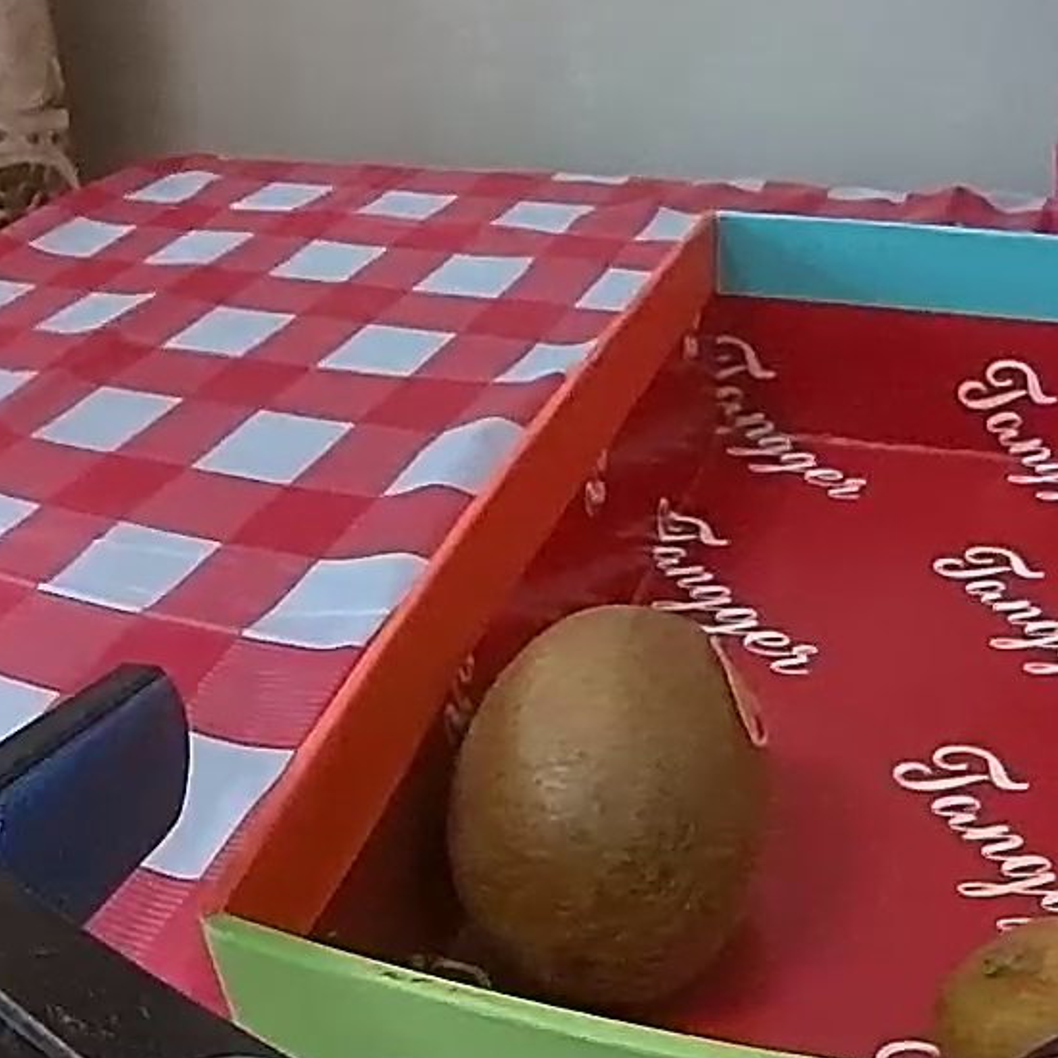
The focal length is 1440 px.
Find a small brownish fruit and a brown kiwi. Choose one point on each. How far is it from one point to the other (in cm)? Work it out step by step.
Small brownish fruit: at (1047, 970), depth ~ 16.7 cm
Brown kiwi: at (611, 770), depth ~ 17.6 cm
Gap across the image ~ 6.2 cm
Depth gap = 17.6 - 16.7 = 0.9 cm
Distance = sqrt(gap across the image**2 + depth gap**2) = sqrt(6.2**2 + 0.9**2) = 6.3 cm
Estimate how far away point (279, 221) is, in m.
0.528
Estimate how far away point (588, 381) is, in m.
0.263
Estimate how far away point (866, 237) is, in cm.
33.6
